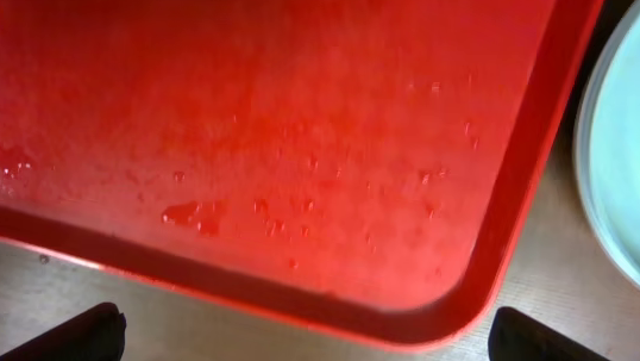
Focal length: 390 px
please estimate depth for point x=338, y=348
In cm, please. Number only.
23.5

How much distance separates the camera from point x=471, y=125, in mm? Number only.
206

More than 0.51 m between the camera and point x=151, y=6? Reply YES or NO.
NO

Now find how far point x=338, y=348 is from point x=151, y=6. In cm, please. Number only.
22.7

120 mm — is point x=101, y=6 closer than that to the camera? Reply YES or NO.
NO

